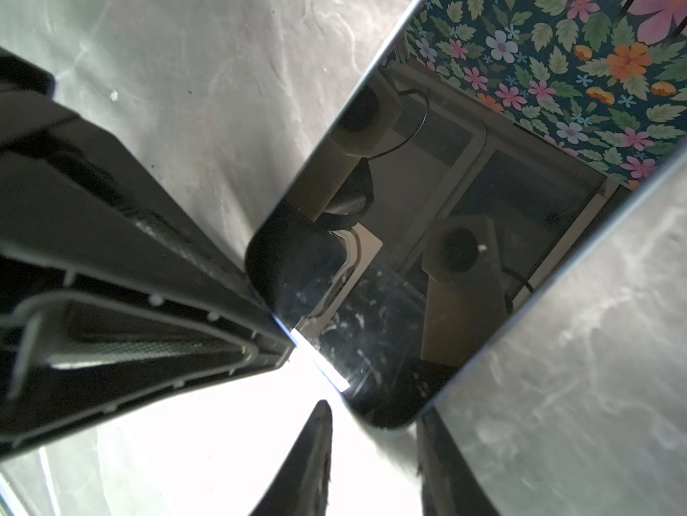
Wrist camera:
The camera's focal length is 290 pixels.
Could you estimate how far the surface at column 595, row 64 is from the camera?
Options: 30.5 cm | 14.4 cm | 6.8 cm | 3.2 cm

6.8 cm

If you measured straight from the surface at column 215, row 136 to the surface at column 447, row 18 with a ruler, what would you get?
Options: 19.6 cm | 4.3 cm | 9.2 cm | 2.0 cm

9.2 cm

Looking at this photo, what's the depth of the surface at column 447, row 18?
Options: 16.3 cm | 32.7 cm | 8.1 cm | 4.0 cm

8.1 cm

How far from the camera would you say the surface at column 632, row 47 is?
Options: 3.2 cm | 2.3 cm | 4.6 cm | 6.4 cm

6.4 cm

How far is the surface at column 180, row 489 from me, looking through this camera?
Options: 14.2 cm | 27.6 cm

14.2 cm

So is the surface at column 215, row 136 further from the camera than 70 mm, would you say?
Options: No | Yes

Yes

